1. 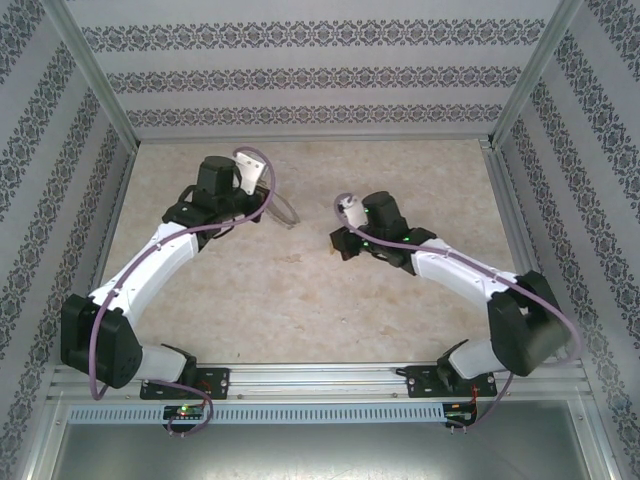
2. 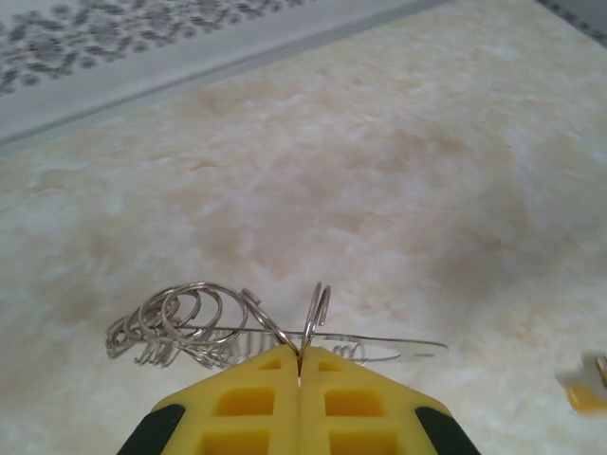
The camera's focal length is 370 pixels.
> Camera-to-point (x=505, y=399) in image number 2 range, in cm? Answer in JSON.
{"estimate_cm": 30.0}
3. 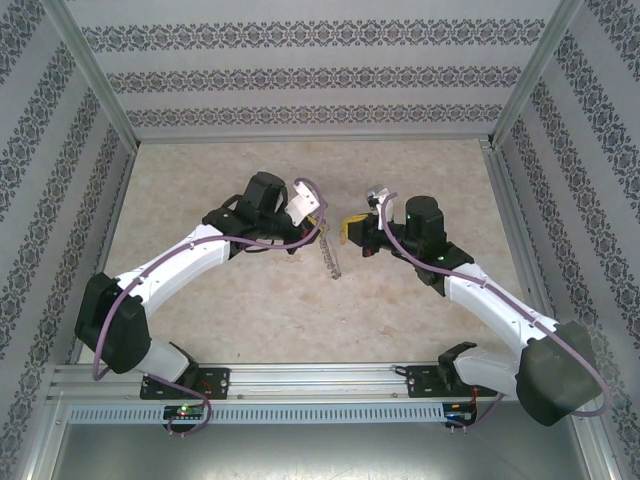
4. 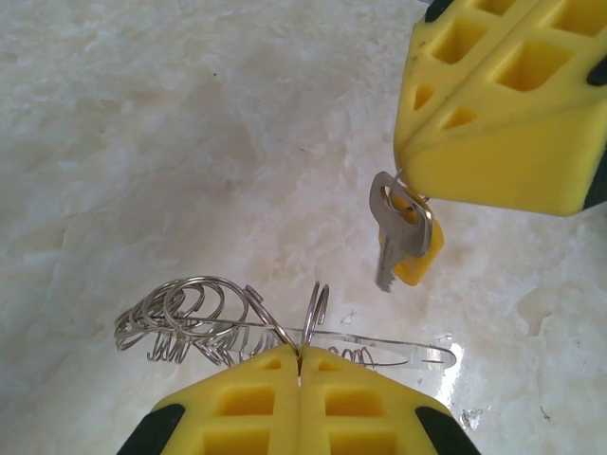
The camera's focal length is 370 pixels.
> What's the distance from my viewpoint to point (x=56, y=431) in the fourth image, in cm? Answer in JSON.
{"estimate_cm": 23.8}
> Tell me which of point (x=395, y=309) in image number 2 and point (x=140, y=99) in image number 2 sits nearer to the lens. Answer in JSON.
{"estimate": "point (x=395, y=309) in image number 2"}
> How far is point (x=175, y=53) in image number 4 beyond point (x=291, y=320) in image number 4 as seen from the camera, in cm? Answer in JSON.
{"estimate_cm": 10.7}
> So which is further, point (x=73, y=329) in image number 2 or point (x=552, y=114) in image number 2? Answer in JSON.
{"estimate": "point (x=552, y=114) in image number 2"}
